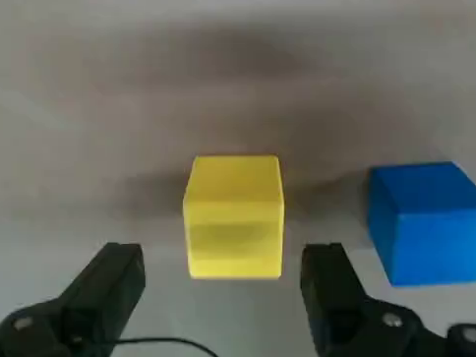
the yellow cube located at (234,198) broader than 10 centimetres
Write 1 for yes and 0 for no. 0
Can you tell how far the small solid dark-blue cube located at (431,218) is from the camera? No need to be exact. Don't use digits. eighteen centimetres
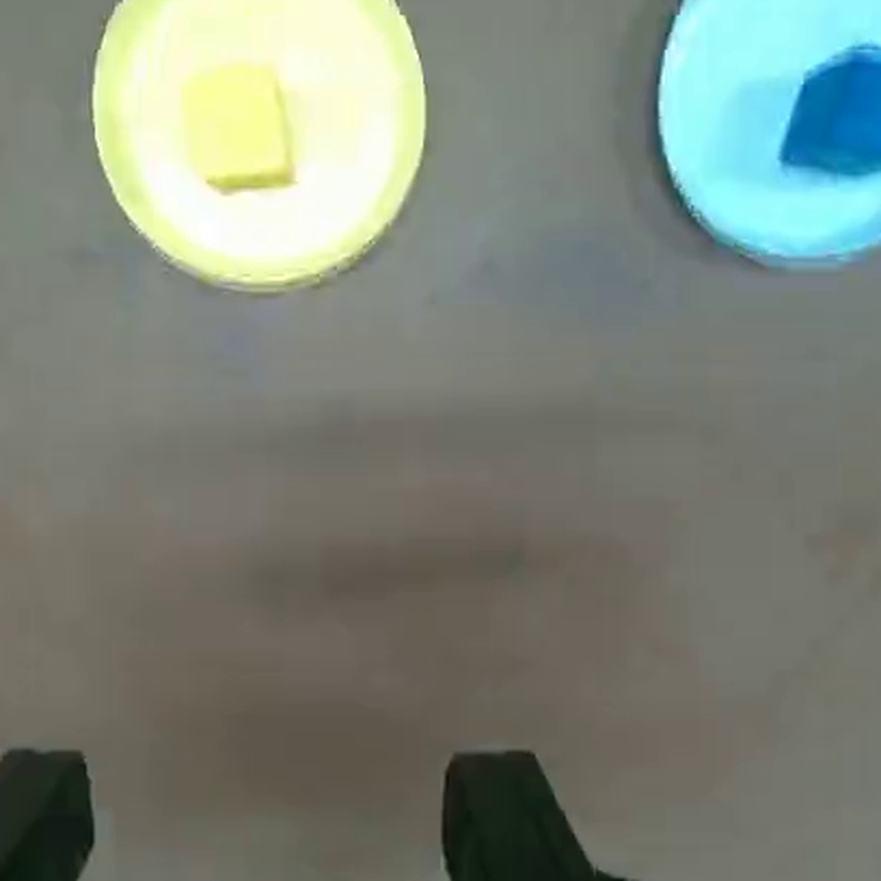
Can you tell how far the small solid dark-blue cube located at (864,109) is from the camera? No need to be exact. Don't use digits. forty-three centimetres
